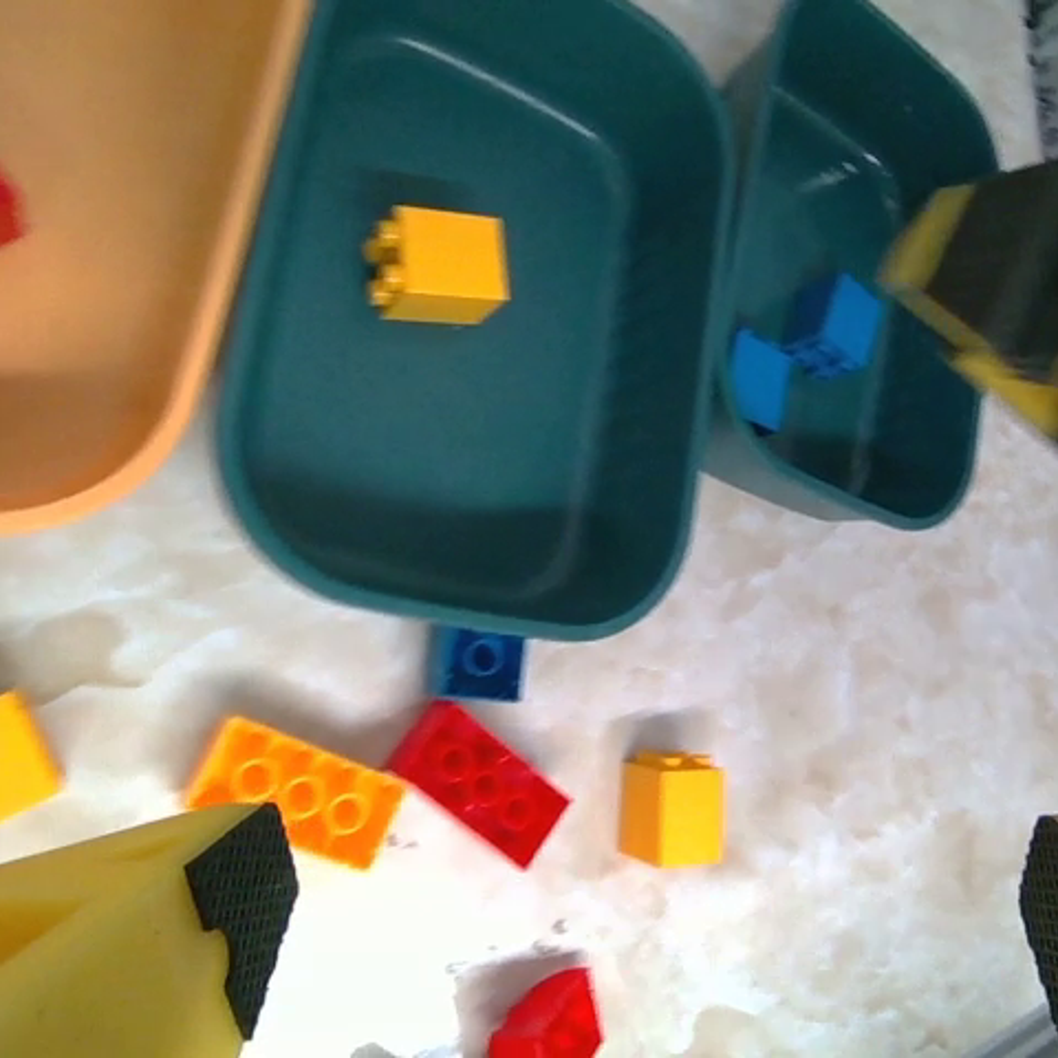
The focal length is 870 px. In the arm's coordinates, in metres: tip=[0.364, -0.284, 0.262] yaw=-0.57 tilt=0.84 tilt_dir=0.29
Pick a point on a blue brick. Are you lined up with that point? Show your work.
Blue brick: pixel (468, 662)
Spot straight below the gripper: (237, 723)
Offset right in the image ≈ 0.077 m
Offset up in the image ≈ 0.019 m
Image right, in the arm's axes = (cos(yaw), sin(yaw)) = (cos(-0.57), sin(-0.57)) = (0.842, -0.540)
Image up, in the arm's axes = (-sin(yaw), cos(yaw)) = (0.540, 0.842)
Move = offset right × image right + offset up × image up = 0.077 × (0.842, -0.540) + 0.019 × (0.540, 0.842) = (0.075, -0.026) m
Target = tip + move = (0.364, -0.284) + (0.075, -0.026) = (0.439, -0.310) m
Distance to move = √(0.075² + (-0.026)²) = 0.079 m
Lined up (within 0.02 m)? 0.079 ≥ 0.02, so no
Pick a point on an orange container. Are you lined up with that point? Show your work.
Orange container: pixel (128, 115)
Spot straight below the gripper: (237, 723)
Offset right in the image ≈ -0.046 m
Offset up in the image ≈ 0.200 m
Image right, in the arm's axes = (cos(yaw), sin(yaw)) = (cos(-0.57), sin(-0.57)) = (0.842, -0.540)
Image up, in the arm's axes = (-sin(yaw), cos(yaw)) = (0.540, 0.842)
Move = offset right × image right + offset up × image up = -0.046 × (0.842, -0.540) + 0.200 × (0.540, 0.842) = (0.069, 0.193) m
Target = tip + move = (0.364, -0.284) + (0.069, 0.193) = (0.433, -0.091) m
Distance to move = √(0.069² + 0.193²) = 0.205 m
Lined up (within 0.02 m)? 0.205 ≥ 0.02, so no
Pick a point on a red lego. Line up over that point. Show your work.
Red lego: pixel (448, 759)
Spot straight below the gripper: (237, 723)
Offset right in the image ≈ 0.073 m
Offset up in the image ≈ -0.015 m
Image right, in the arm's axes = (cos(yaw), sin(yaw)) = (cos(-0.57), sin(-0.57)) = (0.842, -0.540)
Image up, in the arm's axes = (-sin(yaw), cos(yaw)) = (0.540, 0.842)
Move = offset right × image right + offset up × image up = 0.073 × (0.842, -0.540) + (-0.015) × (0.540, 0.842) = (0.053, -0.052) m
Target = tip + move = (0.364, -0.284) + (0.053, -0.052) = (0.417, -0.336) m
Distance to move = √(0.053² + (-0.052)²) = 0.074 m
Already lined up (within 0.02 m)? 0.074 ≥ 0.02, so no
